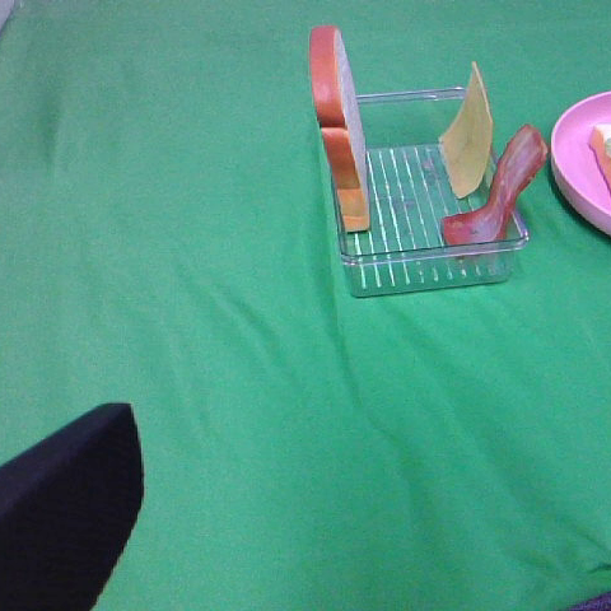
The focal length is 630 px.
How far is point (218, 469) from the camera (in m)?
0.378
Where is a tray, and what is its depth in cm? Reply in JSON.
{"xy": [402, 255], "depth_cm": 43.8}
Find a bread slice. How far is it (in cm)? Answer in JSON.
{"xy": [332, 82], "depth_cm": 41.0}
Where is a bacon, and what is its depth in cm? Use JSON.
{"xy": [525, 155], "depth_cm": 44.9}
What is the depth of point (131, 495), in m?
0.116
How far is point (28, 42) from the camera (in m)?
0.685
